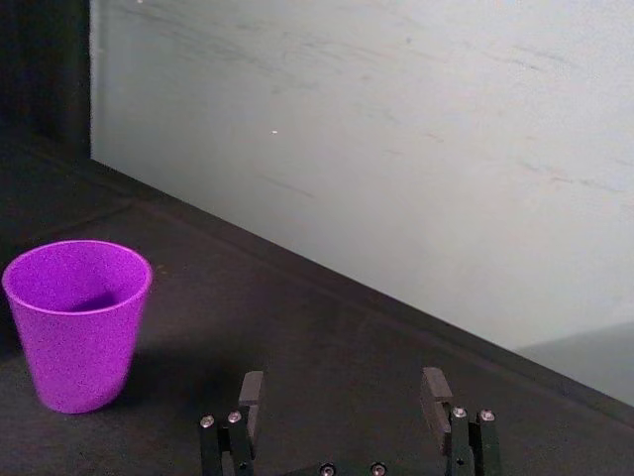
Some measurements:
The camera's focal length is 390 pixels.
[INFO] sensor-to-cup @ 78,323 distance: 190 mm
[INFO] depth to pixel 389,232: 717 mm
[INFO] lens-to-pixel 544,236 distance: 629 mm
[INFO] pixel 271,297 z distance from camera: 369 mm
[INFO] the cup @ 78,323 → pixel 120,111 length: 767 mm
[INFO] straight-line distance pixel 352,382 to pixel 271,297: 109 mm
